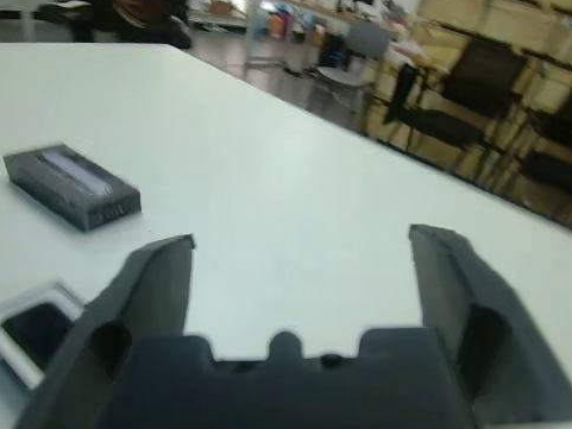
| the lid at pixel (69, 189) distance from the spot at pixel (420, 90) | 257.5 cm. |
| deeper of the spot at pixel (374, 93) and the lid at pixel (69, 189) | The spot at pixel (374, 93). |
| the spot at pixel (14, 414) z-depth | 16.8 cm. |
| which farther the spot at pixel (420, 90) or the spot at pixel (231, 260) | The spot at pixel (420, 90). |
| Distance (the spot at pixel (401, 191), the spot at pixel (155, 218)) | 34.0 cm. |
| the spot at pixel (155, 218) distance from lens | 32.9 cm. |
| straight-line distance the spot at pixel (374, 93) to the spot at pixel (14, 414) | 302.5 cm. |
